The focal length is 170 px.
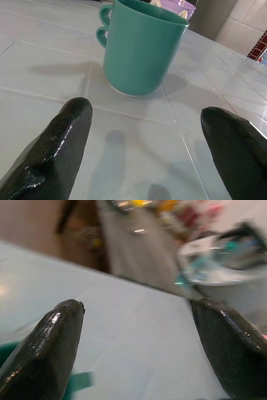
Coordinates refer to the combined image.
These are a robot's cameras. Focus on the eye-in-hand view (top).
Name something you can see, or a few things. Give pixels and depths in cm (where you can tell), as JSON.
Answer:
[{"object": "teal mug", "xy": [139, 46], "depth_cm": 16.3}, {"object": "lilac bowl", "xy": [173, 5]}]

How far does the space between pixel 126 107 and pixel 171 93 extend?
8.1cm

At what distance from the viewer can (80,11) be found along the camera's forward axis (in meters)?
0.443

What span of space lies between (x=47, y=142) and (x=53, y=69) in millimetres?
173

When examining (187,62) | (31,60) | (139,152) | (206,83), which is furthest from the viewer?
(187,62)

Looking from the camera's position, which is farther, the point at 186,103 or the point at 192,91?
the point at 192,91

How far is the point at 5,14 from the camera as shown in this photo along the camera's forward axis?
0.998 ft

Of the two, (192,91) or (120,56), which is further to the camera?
(192,91)

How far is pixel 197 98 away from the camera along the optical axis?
0.816 feet

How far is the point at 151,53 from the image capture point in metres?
0.167

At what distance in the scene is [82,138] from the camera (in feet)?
0.269

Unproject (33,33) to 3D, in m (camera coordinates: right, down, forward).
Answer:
(-0.166, -0.110, 0.275)

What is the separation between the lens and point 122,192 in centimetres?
11.8

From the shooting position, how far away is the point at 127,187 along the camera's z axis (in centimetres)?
12.1

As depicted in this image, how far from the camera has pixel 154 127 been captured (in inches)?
6.98

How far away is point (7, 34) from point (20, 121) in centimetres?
18.5

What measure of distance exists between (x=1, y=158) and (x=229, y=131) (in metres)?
0.141

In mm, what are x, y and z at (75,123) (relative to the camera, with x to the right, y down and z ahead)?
(-26, 10, 74)
